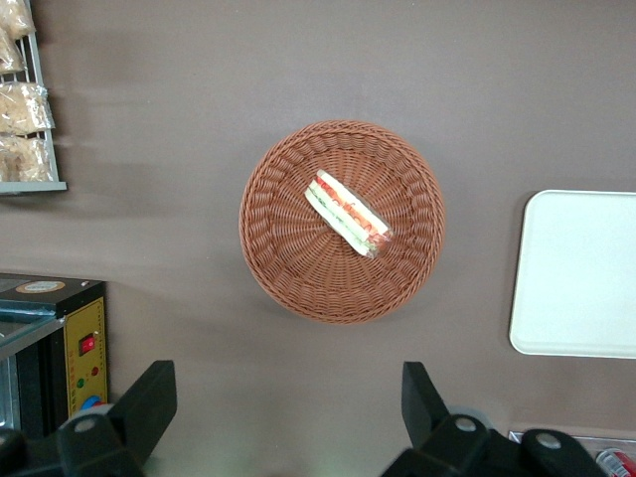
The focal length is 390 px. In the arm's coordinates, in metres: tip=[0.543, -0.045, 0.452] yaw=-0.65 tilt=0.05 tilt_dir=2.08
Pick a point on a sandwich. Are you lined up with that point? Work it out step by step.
Sandwich: pixel (346, 214)
Where the gripper would land: (324, 236)
Gap right in the image ≈ 0.032 m
Gap up in the image ≈ 0.041 m
Image right, in the arm's axes = (cos(yaw), sin(yaw)) = (cos(-0.65), sin(-0.65)) = (0.796, -0.605)
Image up, in the arm's axes = (-sin(yaw), cos(yaw)) = (0.605, 0.796)
Move = gap right × image right + gap up × image up = 0.032 × (0.796, -0.605) + 0.041 × (0.605, 0.796) = (0.050, 0.013) m
Target = tip + move = (0.543, -0.045) + (0.050, 0.013) = (0.593, -0.032) m
Distance to move = √(0.050² + 0.013²) = 0.052 m
Lined up (within 0.02 m)? 0.052 ≥ 0.02, so no
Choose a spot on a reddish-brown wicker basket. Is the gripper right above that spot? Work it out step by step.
Reddish-brown wicker basket: pixel (263, 198)
Where the gripper would land: (324, 236)
Gap right in the image ≈ -0.089 m
Gap up in the image ≈ 0.061 m
Image right, in the arm's axes = (cos(yaw), sin(yaw)) = (cos(-0.65), sin(-0.65)) = (0.796, -0.605)
Image up, in the arm's axes = (-sin(yaw), cos(yaw)) = (0.605, 0.796)
Move = gap right × image right + gap up × image up = -0.089 × (0.796, -0.605) + 0.061 × (0.605, 0.796) = (-0.034, 0.102) m
Target = tip + move = (0.543, -0.045) + (-0.034, 0.102) = (0.509, 0.057) m
Distance to move = √((-0.034)² + 0.102²) = 0.108 m
Lined up (within 0.02 m)? 0.108 ≥ 0.02, so no
